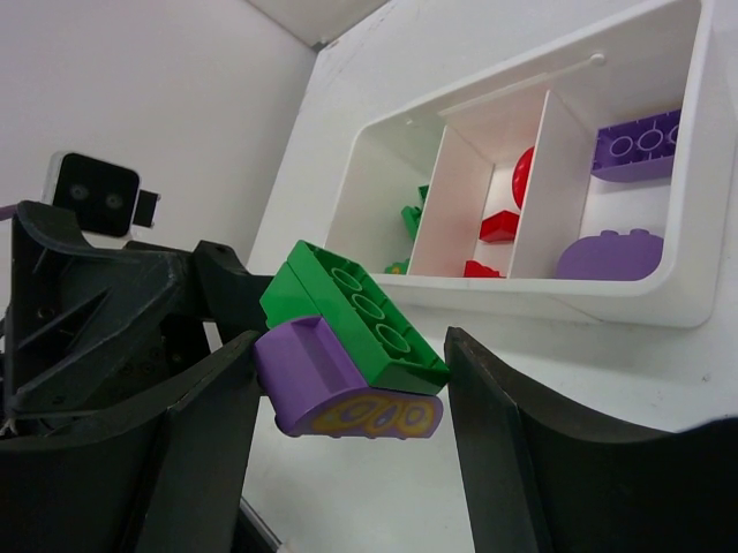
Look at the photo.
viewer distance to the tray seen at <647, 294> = 16.9cm
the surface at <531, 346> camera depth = 30.4cm
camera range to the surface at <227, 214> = 80.4cm
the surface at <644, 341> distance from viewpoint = 25.1cm
